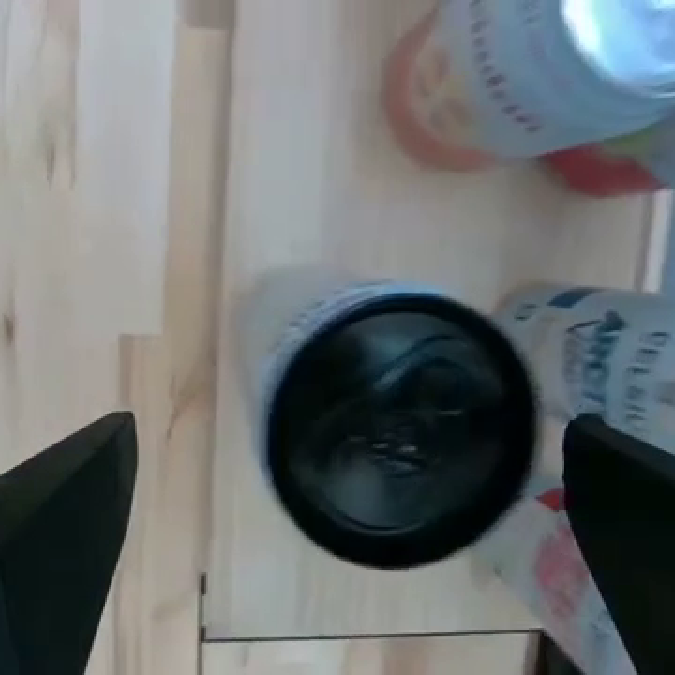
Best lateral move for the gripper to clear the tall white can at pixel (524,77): left.
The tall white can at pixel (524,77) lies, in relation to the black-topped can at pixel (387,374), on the right side of it in the image.
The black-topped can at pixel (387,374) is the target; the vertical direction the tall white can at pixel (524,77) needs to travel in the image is down.
